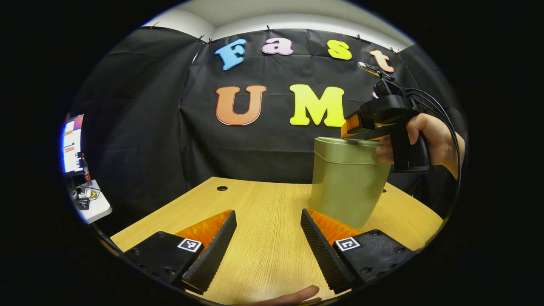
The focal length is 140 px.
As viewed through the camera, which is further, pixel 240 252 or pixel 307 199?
pixel 307 199

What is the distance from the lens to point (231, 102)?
682mm

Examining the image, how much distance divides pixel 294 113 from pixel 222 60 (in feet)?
2.107

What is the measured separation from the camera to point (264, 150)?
0.705 m

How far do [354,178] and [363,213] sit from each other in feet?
0.432

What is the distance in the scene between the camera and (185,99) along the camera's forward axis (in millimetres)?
676

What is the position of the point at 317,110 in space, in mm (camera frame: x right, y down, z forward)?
(256, -291, 673)

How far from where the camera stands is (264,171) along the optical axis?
0.718 metres

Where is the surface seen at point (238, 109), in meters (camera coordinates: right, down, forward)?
(-0.177, -0.300, 0.689)

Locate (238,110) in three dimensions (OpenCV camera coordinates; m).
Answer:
(-0.174, -0.288, 0.690)

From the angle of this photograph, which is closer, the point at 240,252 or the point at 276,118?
the point at 240,252

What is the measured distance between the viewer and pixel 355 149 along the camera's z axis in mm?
229

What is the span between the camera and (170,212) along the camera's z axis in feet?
1.051

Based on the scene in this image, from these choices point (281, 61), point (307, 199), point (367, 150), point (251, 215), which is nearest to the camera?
point (367, 150)

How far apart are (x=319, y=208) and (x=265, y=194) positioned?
0.919 feet

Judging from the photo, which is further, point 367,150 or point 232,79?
point 232,79

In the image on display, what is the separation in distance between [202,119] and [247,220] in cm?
65.4

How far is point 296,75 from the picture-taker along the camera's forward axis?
654 millimetres

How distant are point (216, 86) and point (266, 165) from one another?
61.7cm

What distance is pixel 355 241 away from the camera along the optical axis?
0.201 ft

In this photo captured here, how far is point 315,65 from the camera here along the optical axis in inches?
24.88

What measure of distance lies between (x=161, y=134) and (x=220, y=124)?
364 mm

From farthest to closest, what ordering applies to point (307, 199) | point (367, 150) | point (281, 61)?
point (281, 61)
point (307, 199)
point (367, 150)
